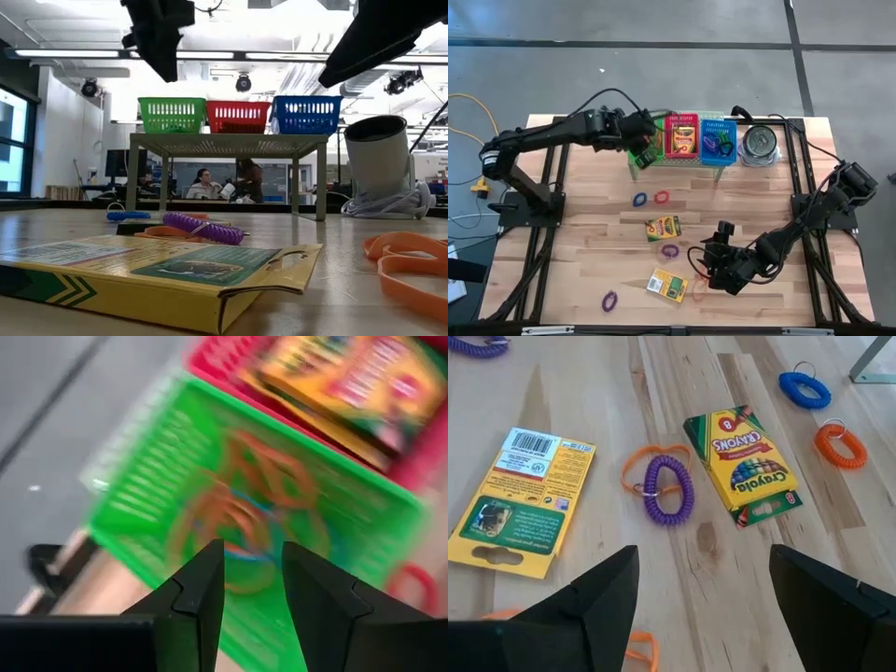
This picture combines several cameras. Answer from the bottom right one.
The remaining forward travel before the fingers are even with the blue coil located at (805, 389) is 273 mm.
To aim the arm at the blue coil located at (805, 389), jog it 130 mm right and 55 mm up.
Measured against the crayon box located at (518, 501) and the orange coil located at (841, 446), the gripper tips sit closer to the crayon box.
